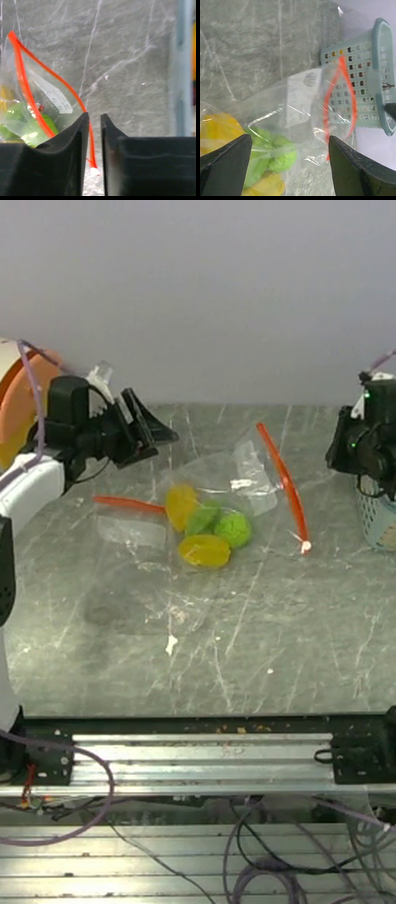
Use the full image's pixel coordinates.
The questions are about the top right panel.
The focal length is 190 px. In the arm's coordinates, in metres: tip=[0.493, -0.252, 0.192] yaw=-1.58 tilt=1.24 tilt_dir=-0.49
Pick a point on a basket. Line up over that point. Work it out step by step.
Basket: at (377, 72)
Going straight down, the gripper lands at: (206, 139)
Error right in the picture ≈ 0.328 m
Error up in the picture ≈ 0.155 m
Picture right, in the arm's axes = (cos(yaw), sin(yaw)) = (cos(-1.58), sin(-1.58)) = (-0.009, -1.000)
Picture up, in the arm's axes = (-sin(yaw), cos(yaw)) = (1.000, -0.009)
Move = error right * picture right + error up * picture up = 0.328 * (-0.009, -1.000) + 0.155 * (1.000, -0.009) = (0.152, -0.329) m
New position = tip + move = (0.493, -0.252) + (0.152, -0.329) = (0.645, -0.581) m
Length of the move = sqrt(0.152^2 + (-0.329)^2) = 0.362 m
Lined up before moving (within 0.02 m)? 0.362 >= 0.02, so no
